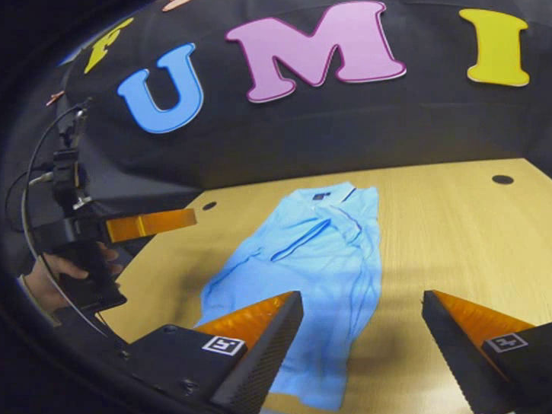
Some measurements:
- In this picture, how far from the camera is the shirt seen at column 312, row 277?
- It's roughly 37.1 centimetres from the lens.
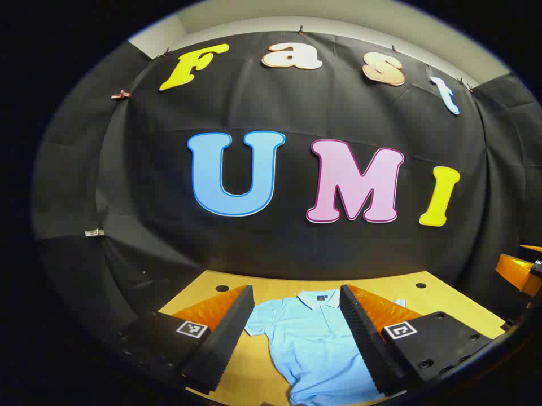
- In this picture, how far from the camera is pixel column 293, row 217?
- It's roughly 60.0 centimetres from the lens.
